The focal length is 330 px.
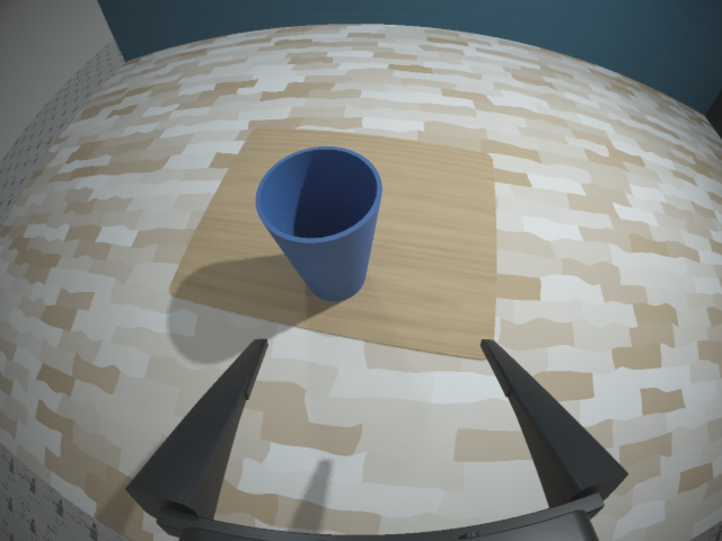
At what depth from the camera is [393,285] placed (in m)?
0.284

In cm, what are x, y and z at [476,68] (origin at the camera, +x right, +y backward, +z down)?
(19.8, -46.5, -34.7)

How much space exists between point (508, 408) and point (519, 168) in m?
0.272

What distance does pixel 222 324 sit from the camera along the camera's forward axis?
27.3cm

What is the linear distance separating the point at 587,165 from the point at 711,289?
25.9 cm

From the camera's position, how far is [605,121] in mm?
410

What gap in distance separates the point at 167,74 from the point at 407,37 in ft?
1.632

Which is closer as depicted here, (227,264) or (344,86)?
(227,264)

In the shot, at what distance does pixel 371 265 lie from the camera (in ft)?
0.963

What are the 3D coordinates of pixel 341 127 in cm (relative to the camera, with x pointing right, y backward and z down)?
(-2.5, -38.6, -18.0)

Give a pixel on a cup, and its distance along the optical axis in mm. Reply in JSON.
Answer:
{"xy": [322, 209], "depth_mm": 254}

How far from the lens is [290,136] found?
1.247ft

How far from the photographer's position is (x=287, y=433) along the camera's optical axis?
23.0 cm

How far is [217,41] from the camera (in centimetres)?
57.6

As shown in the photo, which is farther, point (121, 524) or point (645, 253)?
point (645, 253)

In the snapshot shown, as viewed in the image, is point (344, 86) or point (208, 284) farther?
point (344, 86)

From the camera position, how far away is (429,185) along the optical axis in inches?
13.20

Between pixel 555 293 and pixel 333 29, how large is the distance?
63.8 centimetres
